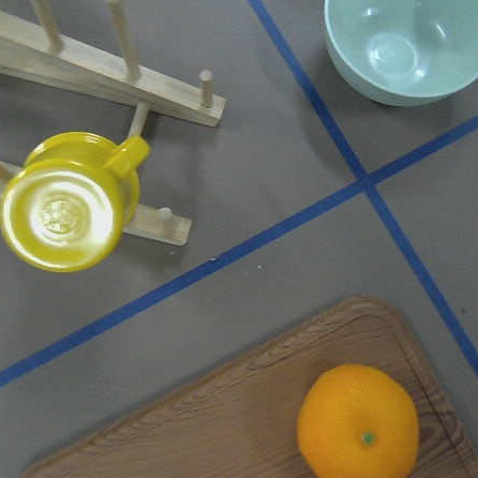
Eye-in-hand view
(1) What's the z-distance of the wooden board at [226, 424] from the camera?
A: 922 mm B: 337 mm C: 558 mm D: 204 mm
Solution: B: 337 mm
(2) I'm curious how wide the yellow cup at [68, 207] is.
A: 143 mm B: 595 mm C: 70 mm D: 291 mm
Solution: C: 70 mm
